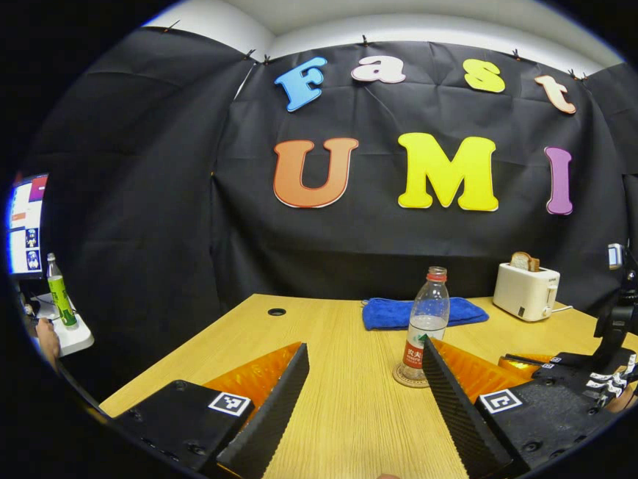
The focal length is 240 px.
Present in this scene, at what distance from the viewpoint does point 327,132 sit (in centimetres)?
76.4

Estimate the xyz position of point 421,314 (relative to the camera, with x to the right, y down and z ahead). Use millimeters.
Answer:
(140, 122, 292)

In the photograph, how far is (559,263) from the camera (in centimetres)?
50.9

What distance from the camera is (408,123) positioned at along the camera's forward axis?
26.33 inches

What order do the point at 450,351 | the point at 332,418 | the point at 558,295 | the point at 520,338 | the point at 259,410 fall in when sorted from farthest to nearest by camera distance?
the point at 558,295 > the point at 520,338 > the point at 332,418 > the point at 450,351 > the point at 259,410

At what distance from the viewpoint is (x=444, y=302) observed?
0.284 m

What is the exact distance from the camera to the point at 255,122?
813 mm

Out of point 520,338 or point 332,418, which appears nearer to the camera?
point 332,418

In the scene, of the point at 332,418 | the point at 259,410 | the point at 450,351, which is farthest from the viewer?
the point at 332,418

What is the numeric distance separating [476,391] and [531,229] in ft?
2.654

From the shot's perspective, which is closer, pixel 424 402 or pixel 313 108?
pixel 424 402

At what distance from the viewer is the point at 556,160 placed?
0.469 m

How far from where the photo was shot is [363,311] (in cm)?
60.0

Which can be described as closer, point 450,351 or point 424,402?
point 450,351

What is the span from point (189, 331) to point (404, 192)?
35.51 inches

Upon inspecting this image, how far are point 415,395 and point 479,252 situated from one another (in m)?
0.551

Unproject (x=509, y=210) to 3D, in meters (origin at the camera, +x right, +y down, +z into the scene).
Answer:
(0.603, -0.117, 0.570)

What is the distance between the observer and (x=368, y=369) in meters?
0.343

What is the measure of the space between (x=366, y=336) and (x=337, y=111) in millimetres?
841

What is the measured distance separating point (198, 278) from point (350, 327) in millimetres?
550

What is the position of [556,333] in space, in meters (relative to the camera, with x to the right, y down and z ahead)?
(0.558, 0.261, 0.299)

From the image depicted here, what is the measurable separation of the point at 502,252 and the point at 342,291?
55.2 centimetres

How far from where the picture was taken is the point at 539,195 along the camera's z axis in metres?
0.524
